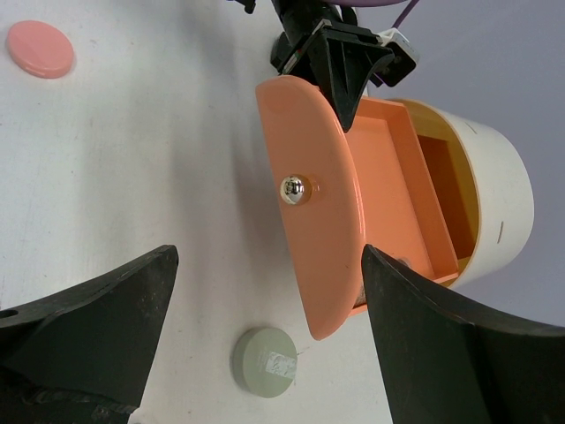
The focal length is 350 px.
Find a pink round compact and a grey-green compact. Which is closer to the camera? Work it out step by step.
Pink round compact: at (40, 49), depth: about 34.5 cm
Grey-green compact: at (266, 362), depth: about 39.0 cm
Compare the depths: 34.5 < 39.0
Closer: pink round compact
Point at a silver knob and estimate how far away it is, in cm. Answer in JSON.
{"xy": [293, 187], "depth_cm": 25.1}
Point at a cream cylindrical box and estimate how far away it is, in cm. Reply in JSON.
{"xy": [494, 203], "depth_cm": 33.3}
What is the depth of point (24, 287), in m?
0.302
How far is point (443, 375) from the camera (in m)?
0.076
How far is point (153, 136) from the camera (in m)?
0.410
